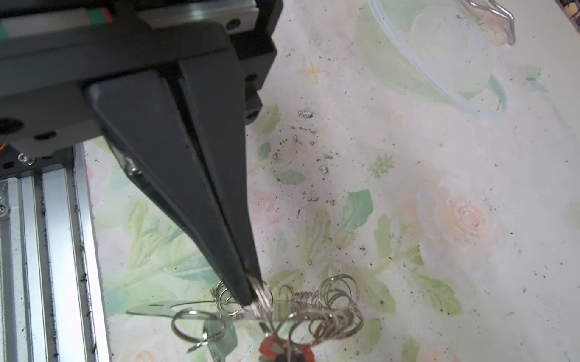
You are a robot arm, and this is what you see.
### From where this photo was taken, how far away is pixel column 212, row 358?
9.5 inches.

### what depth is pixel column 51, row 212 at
11.0 inches.

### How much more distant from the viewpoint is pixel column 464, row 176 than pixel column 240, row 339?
3.6 inches.

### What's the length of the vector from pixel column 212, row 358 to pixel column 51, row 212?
8.2 inches.

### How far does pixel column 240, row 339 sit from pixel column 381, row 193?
8.0 inches.

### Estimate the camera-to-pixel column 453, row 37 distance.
16.8 inches.

